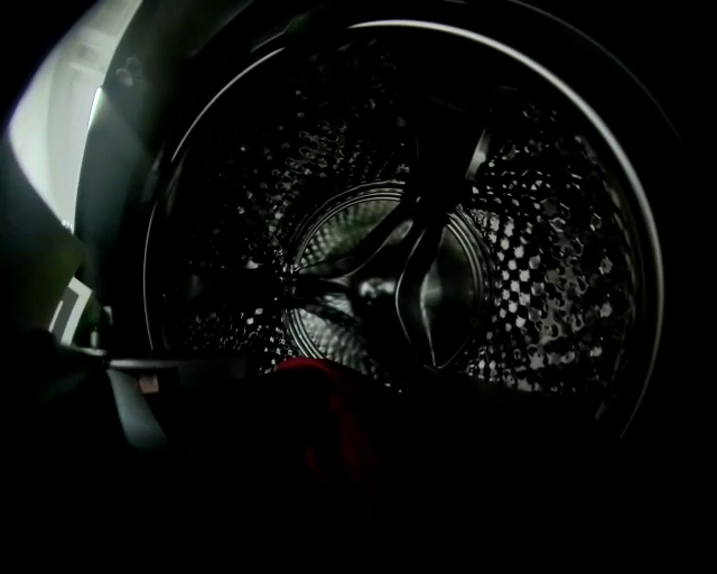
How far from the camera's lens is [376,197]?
40.3 cm

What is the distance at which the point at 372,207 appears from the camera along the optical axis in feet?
1.345

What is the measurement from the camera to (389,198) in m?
0.396

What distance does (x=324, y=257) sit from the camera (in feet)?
1.495

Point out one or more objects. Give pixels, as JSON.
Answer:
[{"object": "drum", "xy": [427, 225]}]

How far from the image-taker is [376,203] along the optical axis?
1.332 ft

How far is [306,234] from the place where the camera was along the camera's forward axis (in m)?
0.452

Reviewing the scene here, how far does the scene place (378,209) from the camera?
16.01 inches

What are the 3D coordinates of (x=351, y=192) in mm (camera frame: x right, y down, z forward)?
(-31, -236, 407)

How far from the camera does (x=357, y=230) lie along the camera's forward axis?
42.5 centimetres
